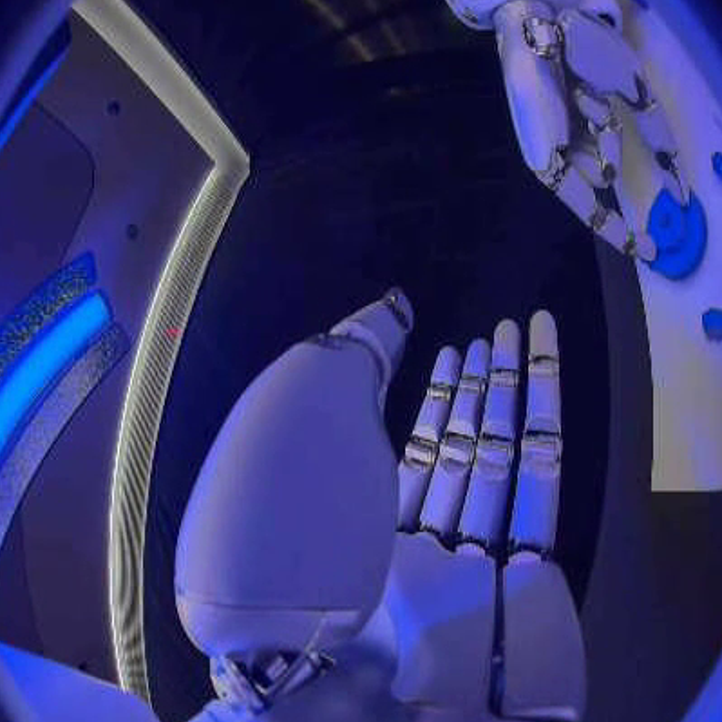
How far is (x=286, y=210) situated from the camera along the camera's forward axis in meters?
1.20

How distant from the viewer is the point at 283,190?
4.204 ft

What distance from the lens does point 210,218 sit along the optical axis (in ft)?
4.84

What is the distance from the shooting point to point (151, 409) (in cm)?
116.1

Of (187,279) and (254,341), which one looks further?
(187,279)

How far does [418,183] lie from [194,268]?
1.43 metres

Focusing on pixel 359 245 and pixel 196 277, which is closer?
pixel 359 245

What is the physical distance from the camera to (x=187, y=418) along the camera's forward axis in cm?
109.2

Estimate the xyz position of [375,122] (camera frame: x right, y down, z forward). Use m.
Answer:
(0.074, -1.069, 1.140)

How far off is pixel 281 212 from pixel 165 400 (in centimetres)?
113.8

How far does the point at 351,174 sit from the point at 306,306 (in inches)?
23.24

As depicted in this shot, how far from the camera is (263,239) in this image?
1.21 m

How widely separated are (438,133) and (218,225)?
1485mm

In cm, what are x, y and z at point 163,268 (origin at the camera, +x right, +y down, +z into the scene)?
(-126.6, -50.2, 125.6)

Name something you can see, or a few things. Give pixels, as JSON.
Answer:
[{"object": "gear", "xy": [675, 237]}]

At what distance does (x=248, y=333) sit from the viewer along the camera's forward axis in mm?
1040

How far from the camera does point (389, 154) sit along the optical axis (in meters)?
1.01
